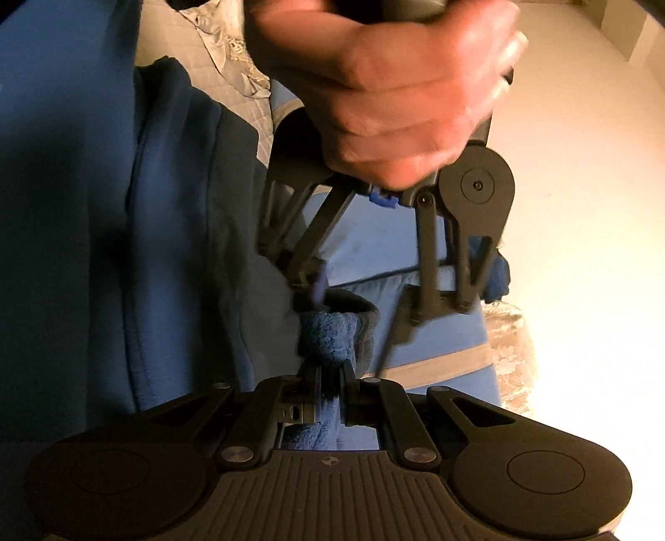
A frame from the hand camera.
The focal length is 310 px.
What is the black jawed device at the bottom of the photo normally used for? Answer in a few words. gripping and holding objects
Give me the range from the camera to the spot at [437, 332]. 20.3 inches
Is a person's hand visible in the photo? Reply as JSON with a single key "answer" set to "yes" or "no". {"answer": "yes"}
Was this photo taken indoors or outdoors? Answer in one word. Indoors
